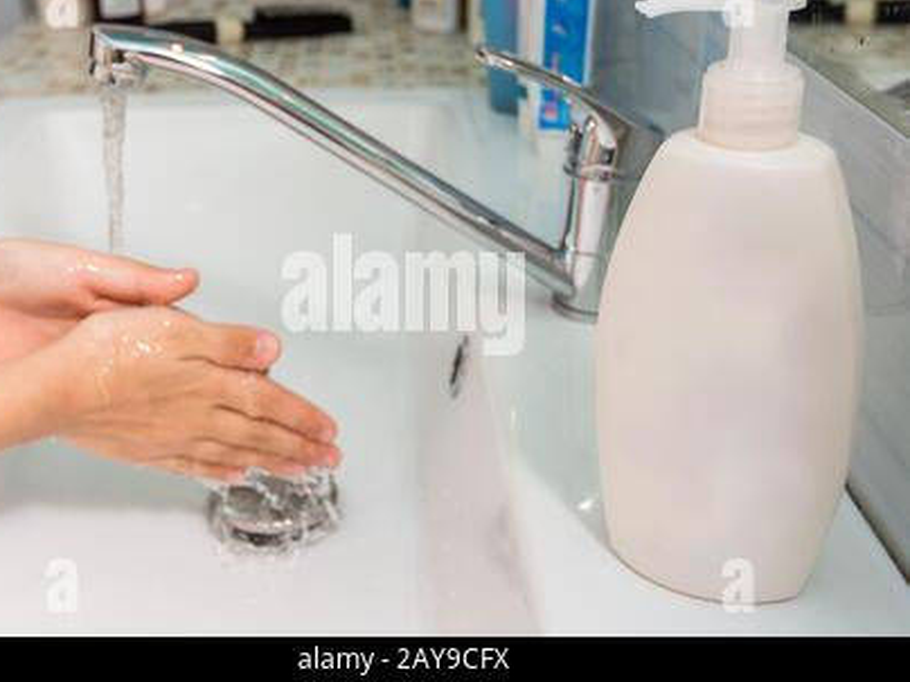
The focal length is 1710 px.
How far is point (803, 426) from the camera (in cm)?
53.3
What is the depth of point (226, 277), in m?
1.031
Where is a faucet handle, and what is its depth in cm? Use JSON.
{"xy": [598, 124], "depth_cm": 71.2}
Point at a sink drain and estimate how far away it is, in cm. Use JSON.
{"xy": [275, 509], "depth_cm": 84.3}
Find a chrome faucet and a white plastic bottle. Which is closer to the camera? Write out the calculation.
Chrome faucet: at (586, 160), depth ~ 72.1 cm
White plastic bottle: at (733, 334), depth ~ 52.6 cm
Compare the depths: 52.6 < 72.1
Closer to the camera: white plastic bottle
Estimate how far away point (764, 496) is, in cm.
54.4
